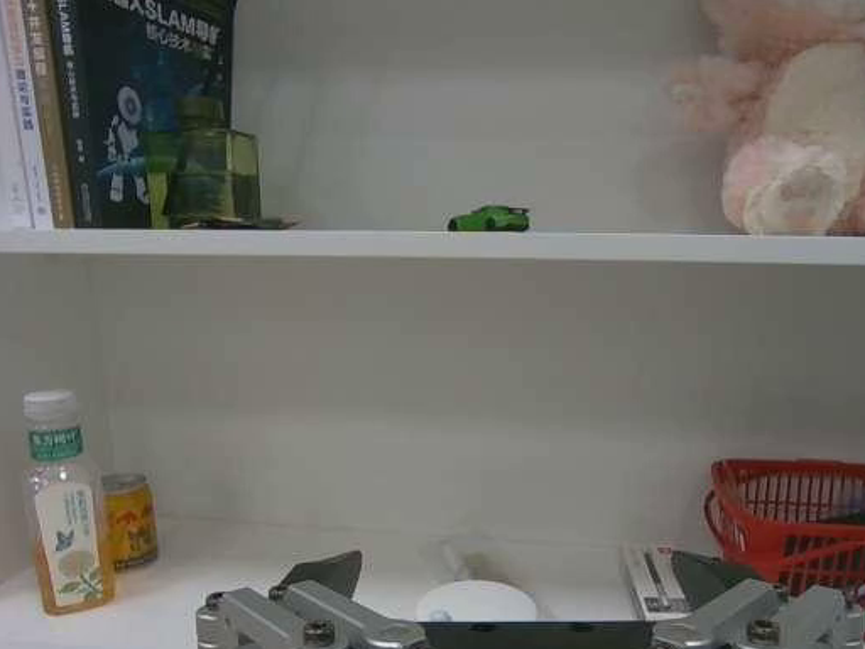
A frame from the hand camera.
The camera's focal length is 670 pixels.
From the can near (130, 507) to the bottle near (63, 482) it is 10 cm.
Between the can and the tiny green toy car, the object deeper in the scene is the can.
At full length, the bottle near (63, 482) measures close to 21 cm.
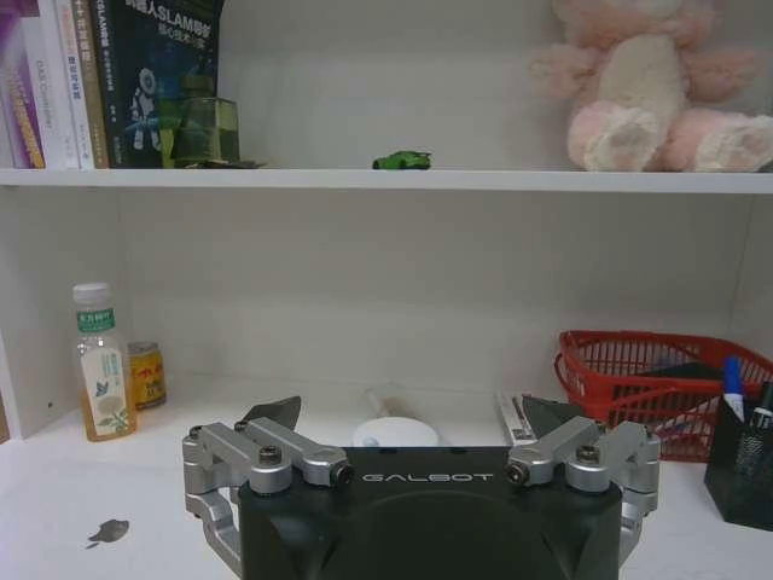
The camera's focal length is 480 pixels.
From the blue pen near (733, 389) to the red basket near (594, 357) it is 22 cm.
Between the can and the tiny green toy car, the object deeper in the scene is the can.
